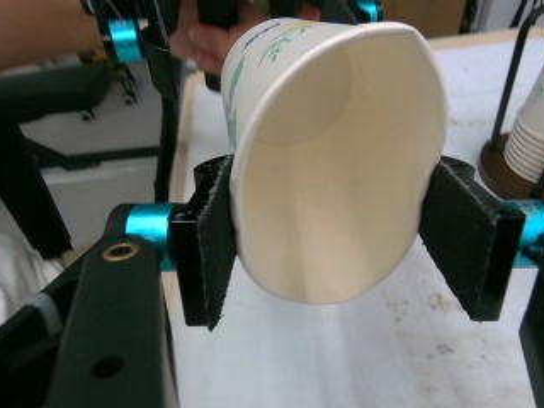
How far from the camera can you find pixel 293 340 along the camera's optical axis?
225 mm

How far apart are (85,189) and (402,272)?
1.446 meters

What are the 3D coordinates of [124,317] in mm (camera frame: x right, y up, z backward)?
(-21, -17, -56)

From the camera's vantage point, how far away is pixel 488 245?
7.1 cm

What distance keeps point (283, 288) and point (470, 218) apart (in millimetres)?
50

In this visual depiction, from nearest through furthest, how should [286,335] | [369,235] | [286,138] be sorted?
[369,235], [286,138], [286,335]

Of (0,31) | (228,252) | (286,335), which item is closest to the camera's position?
(228,252)

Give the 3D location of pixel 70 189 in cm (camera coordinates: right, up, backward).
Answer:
(-76.4, 5.5, -146.6)

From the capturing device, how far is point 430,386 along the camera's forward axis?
194mm

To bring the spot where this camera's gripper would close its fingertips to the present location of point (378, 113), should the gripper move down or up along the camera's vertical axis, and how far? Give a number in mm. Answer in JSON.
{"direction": "up", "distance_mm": 35}

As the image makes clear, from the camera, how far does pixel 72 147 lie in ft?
5.553

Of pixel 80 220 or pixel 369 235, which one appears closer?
pixel 369 235

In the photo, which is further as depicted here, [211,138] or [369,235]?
[211,138]

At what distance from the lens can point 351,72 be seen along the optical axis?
5.24 inches

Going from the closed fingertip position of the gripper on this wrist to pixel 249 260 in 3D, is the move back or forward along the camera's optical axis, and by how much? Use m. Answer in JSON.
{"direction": "back", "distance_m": 0.018}

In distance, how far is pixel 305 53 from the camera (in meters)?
0.075

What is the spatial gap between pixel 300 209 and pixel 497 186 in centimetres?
23.6

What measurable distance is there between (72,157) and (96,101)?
50.14 inches

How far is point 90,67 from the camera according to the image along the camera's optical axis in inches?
17.67

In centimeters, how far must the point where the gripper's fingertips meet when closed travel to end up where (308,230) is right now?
1.1

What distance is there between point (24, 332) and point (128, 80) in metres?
2.274

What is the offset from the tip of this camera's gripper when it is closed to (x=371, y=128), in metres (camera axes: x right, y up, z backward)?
(0.016, 0.032, -0.012)

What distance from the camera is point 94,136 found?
5.709 ft

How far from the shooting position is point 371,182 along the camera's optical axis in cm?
12.0

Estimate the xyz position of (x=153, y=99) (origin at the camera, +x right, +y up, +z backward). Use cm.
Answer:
(-60.6, 54.1, -195.9)

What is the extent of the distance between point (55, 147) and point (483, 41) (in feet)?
5.700

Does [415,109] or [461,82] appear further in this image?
[461,82]
